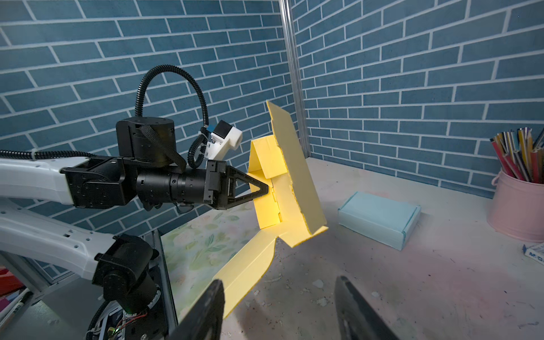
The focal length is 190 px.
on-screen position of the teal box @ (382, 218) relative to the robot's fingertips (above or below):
above
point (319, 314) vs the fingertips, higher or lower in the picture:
lower
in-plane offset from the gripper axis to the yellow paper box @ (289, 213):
right by 0.025 m; down by 0.100 m
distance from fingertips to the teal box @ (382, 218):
0.427 m
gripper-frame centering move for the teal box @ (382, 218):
right by 0.248 m; down by 0.190 m
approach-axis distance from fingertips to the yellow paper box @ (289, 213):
0.191 m
